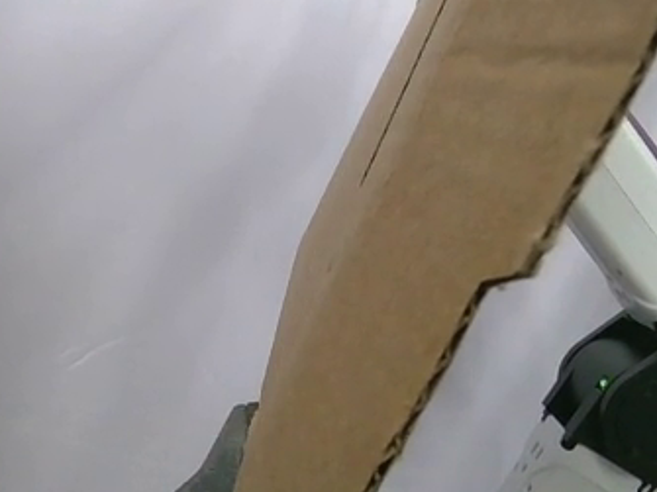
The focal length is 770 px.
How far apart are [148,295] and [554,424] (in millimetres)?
391

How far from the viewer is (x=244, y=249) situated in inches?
28.49

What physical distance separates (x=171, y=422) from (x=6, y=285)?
0.20 meters

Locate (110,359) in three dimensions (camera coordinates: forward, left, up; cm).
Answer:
(71.1, 20.7, -10.8)

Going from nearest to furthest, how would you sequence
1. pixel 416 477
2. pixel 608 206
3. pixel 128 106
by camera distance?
1. pixel 608 206
2. pixel 128 106
3. pixel 416 477

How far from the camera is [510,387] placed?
80.8cm

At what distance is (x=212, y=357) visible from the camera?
73.1 centimetres

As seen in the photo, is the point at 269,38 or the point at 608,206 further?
the point at 269,38

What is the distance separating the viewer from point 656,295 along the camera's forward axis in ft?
1.44

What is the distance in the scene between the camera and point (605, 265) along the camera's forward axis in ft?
1.49

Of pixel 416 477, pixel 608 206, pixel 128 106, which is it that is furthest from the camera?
pixel 416 477

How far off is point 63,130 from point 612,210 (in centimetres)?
46.3

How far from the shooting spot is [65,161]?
67.8cm

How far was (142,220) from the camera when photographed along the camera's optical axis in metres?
0.70

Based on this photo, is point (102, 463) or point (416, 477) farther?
point (416, 477)

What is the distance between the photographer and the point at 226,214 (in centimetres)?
71.6

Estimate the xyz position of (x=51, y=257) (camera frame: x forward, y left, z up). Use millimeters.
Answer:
(687, 252, -11)

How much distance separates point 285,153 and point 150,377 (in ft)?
0.81

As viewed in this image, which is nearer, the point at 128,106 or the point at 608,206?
the point at 608,206

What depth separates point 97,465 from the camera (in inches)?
28.48

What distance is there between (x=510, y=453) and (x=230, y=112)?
1.511ft

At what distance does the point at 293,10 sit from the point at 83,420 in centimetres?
42.6

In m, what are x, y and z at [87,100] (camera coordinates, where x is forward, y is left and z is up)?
(0.675, 0.211, 0.126)
